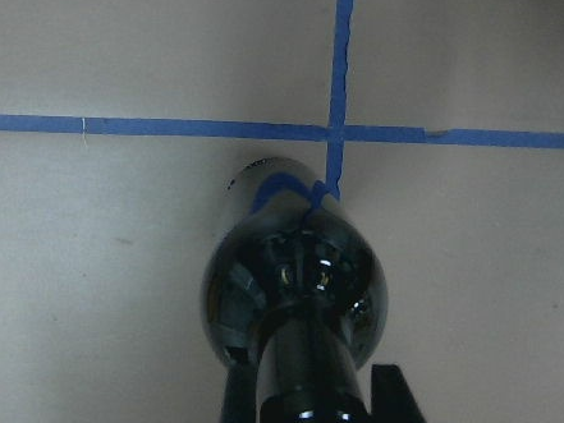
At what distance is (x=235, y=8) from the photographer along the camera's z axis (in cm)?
34.5

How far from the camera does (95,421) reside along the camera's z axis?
15.85 inches

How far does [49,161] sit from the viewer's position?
14.23 inches

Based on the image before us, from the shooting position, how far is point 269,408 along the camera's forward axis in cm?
14.2

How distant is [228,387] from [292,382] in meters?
0.016

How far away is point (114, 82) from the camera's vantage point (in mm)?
352

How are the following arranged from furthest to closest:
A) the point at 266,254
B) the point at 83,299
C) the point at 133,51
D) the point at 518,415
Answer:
the point at 518,415, the point at 83,299, the point at 133,51, the point at 266,254

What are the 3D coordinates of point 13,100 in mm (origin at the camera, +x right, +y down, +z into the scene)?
(-163, -67, 352)

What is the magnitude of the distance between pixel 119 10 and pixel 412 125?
0.622 ft

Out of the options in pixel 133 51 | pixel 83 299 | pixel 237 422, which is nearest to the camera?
pixel 237 422

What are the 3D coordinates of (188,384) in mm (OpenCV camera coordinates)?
(-62, 115, 399)

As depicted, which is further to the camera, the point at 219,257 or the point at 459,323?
the point at 459,323

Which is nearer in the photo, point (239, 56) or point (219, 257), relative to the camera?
point (219, 257)

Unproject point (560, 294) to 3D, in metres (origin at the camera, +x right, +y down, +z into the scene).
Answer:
(0.183, 0.055, 0.396)

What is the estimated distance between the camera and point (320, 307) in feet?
0.628

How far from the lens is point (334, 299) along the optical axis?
0.197 metres

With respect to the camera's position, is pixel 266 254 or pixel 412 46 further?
pixel 412 46

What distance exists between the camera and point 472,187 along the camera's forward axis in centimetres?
37.6

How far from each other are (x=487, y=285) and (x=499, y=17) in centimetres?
17.0

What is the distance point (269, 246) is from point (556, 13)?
0.260 m

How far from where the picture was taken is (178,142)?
362mm

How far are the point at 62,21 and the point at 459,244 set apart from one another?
0.282 meters

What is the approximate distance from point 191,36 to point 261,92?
0.053 m
